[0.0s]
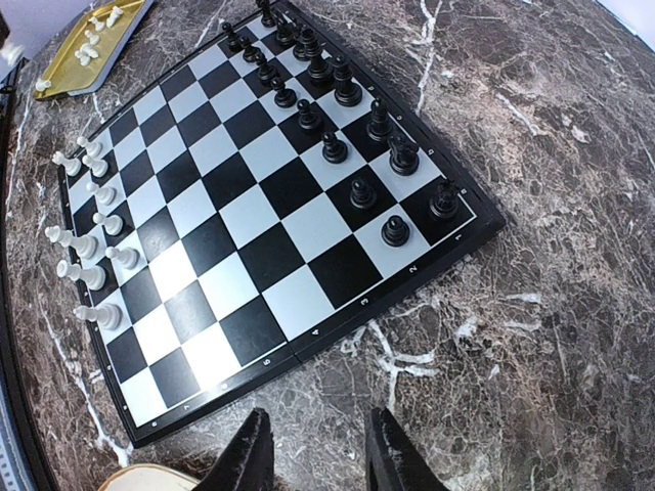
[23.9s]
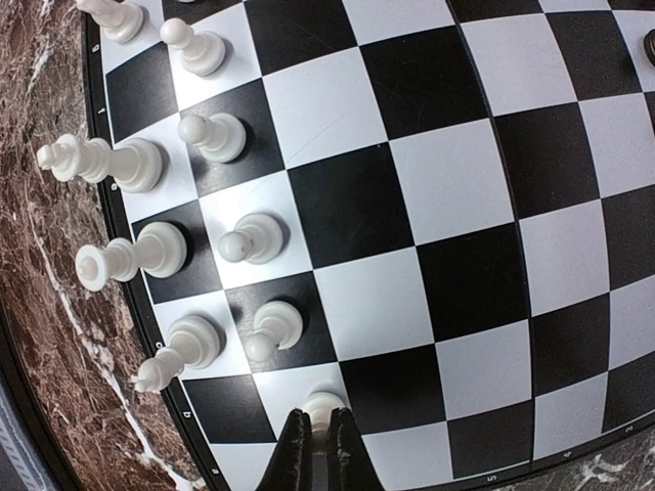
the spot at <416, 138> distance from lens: 0.095m
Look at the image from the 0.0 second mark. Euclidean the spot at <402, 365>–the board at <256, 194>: 0.137m
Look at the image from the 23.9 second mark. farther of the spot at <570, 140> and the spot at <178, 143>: The spot at <178, 143>
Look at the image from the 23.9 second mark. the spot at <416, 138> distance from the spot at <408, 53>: 0.027m
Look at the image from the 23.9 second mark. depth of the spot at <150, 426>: 0.153m
